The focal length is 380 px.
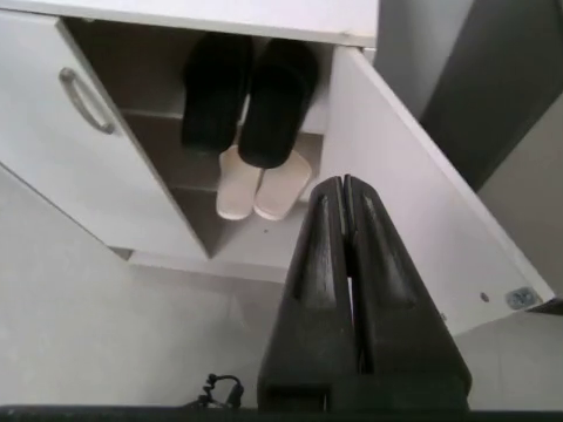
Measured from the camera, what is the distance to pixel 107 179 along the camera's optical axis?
2.240 ft

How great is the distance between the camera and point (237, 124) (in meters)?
0.58

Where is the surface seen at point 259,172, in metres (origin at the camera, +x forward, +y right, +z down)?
(0.786, -0.044, -0.078)

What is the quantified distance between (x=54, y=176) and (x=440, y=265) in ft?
2.22

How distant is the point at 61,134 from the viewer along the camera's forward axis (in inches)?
22.55

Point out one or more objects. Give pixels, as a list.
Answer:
- floor [60, 317]

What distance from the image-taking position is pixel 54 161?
657 millimetres

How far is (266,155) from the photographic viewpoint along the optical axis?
0.56 meters

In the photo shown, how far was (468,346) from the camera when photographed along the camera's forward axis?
1.06 m

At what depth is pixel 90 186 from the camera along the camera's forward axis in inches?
28.44

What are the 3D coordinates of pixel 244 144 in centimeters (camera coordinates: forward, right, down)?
(56.1, -5.3, -9.6)

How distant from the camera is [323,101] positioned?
595 mm
